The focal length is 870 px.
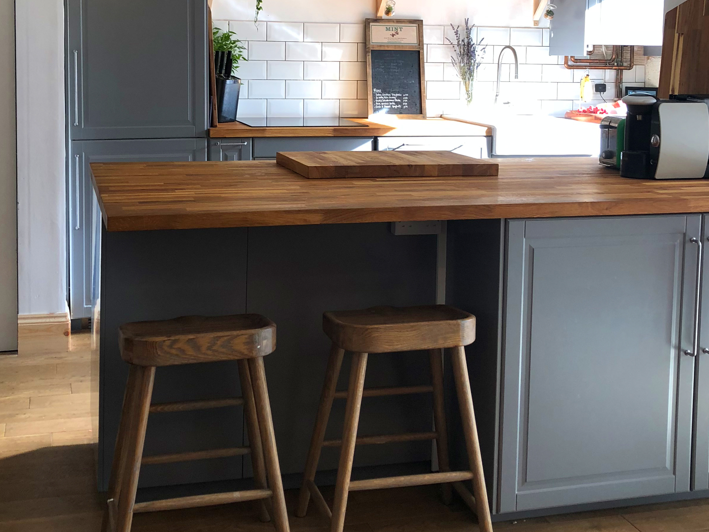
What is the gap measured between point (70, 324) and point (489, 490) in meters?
2.29

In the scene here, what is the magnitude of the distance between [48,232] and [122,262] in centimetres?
168

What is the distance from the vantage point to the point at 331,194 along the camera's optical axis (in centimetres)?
221

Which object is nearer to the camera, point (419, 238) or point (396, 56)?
point (419, 238)

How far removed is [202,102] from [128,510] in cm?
257

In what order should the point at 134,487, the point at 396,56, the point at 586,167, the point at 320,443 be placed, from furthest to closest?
1. the point at 396,56
2. the point at 586,167
3. the point at 320,443
4. the point at 134,487

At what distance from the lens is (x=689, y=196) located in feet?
7.54

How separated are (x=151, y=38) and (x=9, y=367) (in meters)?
1.61

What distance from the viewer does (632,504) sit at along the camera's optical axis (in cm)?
250

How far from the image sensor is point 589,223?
2202mm

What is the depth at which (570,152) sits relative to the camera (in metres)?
4.61

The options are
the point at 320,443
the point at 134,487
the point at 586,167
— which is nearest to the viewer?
the point at 134,487

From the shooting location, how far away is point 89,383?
11.3 feet

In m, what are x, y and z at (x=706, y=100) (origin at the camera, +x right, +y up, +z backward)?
(1.08, 0.51, -2.71)

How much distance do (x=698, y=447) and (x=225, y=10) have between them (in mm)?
3403

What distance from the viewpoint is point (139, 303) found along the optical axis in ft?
7.45

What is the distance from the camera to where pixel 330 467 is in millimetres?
2517

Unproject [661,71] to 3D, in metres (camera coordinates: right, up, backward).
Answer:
(1.03, 0.65, -2.96)

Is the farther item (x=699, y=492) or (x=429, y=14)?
(x=429, y=14)

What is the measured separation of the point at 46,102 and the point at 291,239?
186 cm

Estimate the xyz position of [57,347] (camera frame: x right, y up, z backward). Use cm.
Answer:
(-133, -37, -383)

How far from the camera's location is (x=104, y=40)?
3913mm

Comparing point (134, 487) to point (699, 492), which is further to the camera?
point (699, 492)
